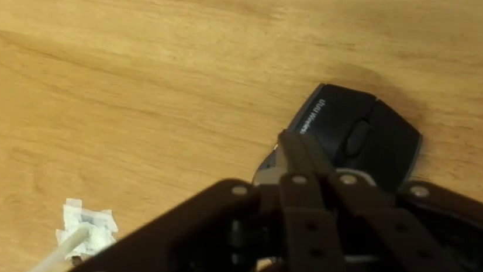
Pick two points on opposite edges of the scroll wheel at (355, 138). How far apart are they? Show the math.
Actual span ≈ 1.8 cm
Endpoints: (347, 156), (365, 120)
Span in the image = √((365 - 347)² + (156 - 120)²) = 40 px
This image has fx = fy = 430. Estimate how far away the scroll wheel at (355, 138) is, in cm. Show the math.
Distance = focal length · actual span / span in the image = 430 · 1.8 / 40 = 19.4 cm
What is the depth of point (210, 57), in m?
0.238
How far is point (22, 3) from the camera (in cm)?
27.4
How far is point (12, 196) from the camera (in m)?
0.304
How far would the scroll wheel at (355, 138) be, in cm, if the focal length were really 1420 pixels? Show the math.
Distance = focal length · actual span / span in the image = 1420 · 1.8 / 40 = 63.9 cm
